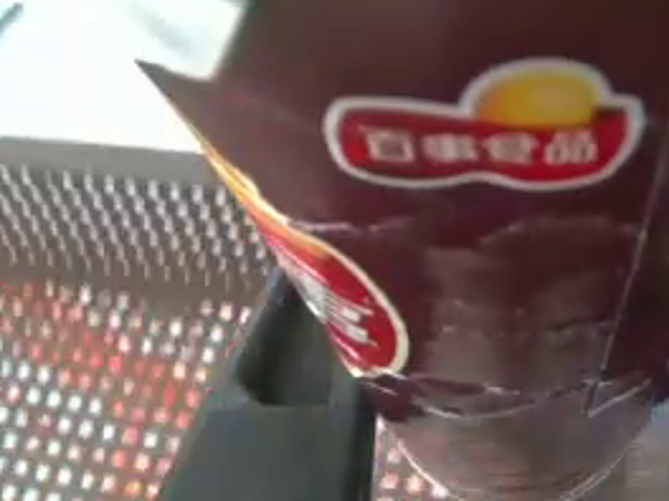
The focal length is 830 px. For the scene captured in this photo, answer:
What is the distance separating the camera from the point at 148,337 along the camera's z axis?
43.2cm

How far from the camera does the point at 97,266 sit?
44.2cm

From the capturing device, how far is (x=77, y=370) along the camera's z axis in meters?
0.431

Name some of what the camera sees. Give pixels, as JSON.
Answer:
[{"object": "can", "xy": [523, 221]}]

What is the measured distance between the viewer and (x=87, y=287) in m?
0.454

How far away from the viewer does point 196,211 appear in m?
0.394

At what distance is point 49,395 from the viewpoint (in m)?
0.427

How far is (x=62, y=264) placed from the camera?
45.0 centimetres
